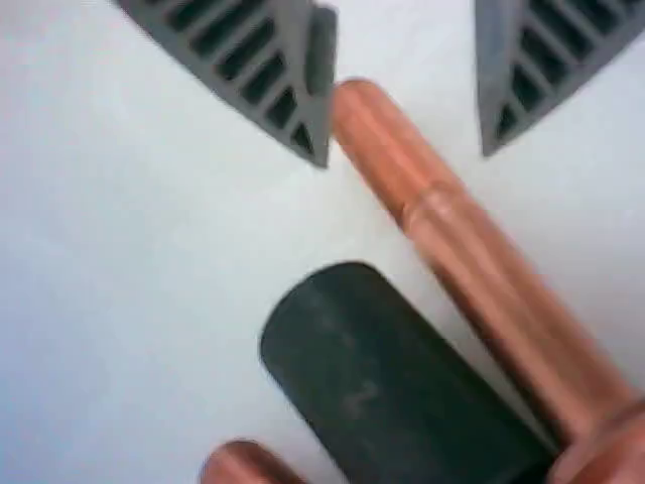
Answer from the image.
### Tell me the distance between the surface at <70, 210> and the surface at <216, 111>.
4.5 cm.

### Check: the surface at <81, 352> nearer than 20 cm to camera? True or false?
True.

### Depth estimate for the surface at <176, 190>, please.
12.1 cm.

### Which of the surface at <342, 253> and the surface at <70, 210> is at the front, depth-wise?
The surface at <70, 210>.

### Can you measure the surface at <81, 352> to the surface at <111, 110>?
7.1 cm.

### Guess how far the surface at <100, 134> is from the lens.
11.2 cm.

